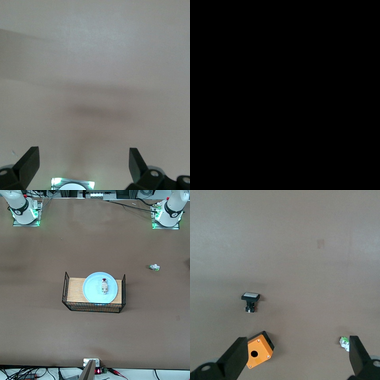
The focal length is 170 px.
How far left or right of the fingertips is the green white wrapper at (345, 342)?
right: 122 mm
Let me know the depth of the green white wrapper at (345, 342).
about 552 mm
